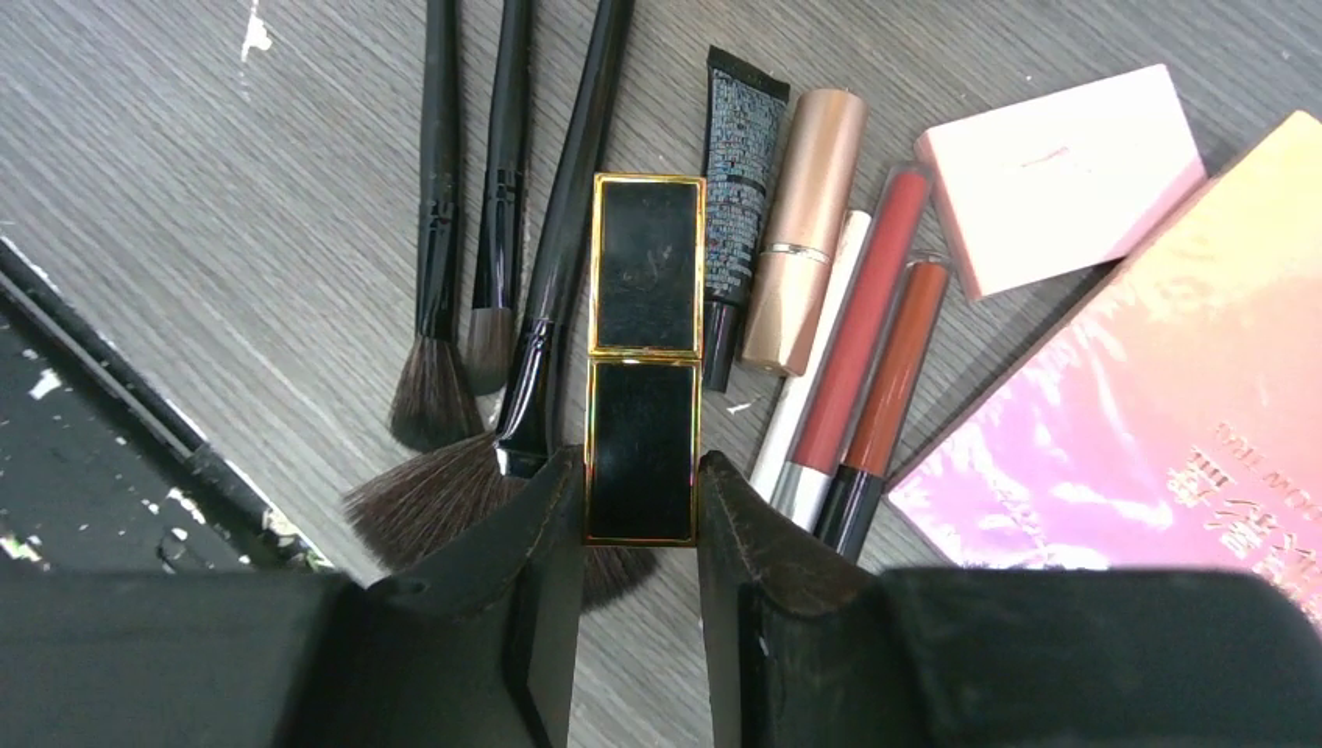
Pulling a string tight with the black-and-gold lipstick as the anchor and the shiny pink palette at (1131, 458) as the far end, which way does it stretch in the image, left or right? Right.
From the camera's view, which side of the shiny pink palette should I push, left or right, to slide it toward the black-and-gold lipstick? Right.
